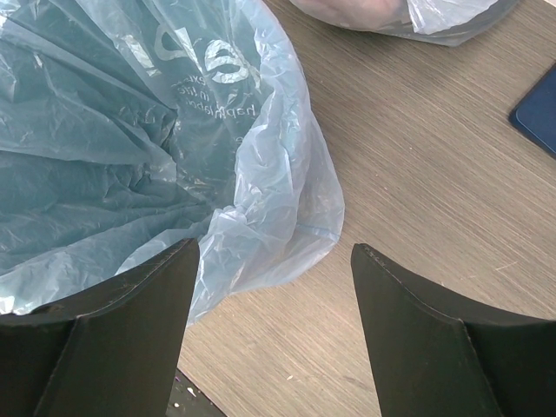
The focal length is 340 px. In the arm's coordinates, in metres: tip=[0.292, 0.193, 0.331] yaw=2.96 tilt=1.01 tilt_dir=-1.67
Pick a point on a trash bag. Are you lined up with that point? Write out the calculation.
Trash bag: pixel (159, 126)
Spot straight below the gripper: (298, 252)
Gap right in the picture ≈ -0.168 m
Gap up in the picture ≈ 0.146 m
Picture right, in the arm's axes = (cos(yaw), sin(yaw)) = (cos(2.96), sin(2.96)) = (-0.984, 0.181)
Picture up, in the arm's axes = (-sin(yaw), cos(yaw)) = (-0.181, -0.984)
Move = gap right · picture right + gap up · picture up = -0.168 · (-0.984, 0.181) + 0.146 · (-0.181, -0.984) = (0.139, -0.174) m
Target = tip + move = (0.292, 0.193) + (0.139, -0.174) = (0.431, 0.019) m
Length of the move = √(0.139² + (-0.174)²) = 0.223 m
Lined up (within 0.02 m)? 0.223 ≥ 0.02, so no
